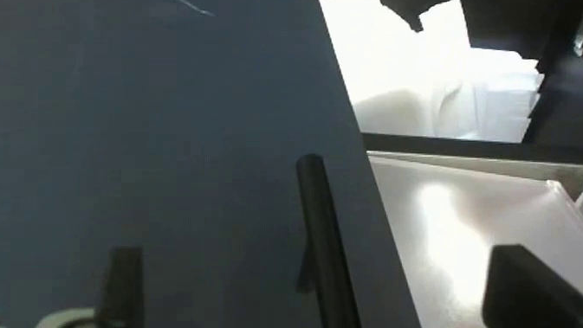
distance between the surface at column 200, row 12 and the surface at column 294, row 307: 0.257 meters
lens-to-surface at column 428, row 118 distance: 0.663 meters
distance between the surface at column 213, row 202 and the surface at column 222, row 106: 0.077 meters
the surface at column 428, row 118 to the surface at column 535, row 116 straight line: 0.143 meters
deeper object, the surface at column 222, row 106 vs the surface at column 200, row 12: the surface at column 200, row 12
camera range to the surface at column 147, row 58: 0.355 meters
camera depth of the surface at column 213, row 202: 0.256 meters
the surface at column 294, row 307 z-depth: 0.214 meters
